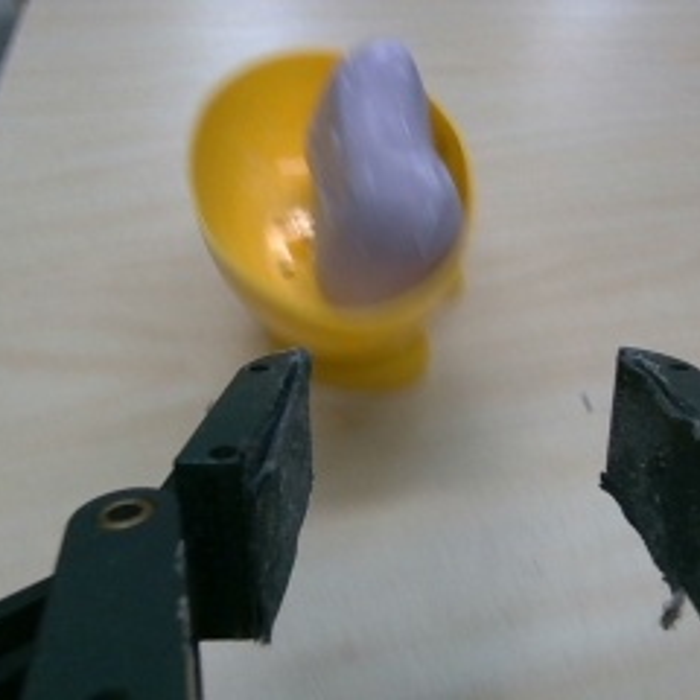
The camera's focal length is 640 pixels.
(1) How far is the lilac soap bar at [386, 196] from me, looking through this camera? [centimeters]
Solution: 14.8 cm
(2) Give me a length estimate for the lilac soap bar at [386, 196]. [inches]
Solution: 2.6 in
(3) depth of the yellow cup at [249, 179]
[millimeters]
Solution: 201 mm
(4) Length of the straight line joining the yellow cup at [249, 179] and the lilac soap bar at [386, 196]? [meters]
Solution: 0.073 m
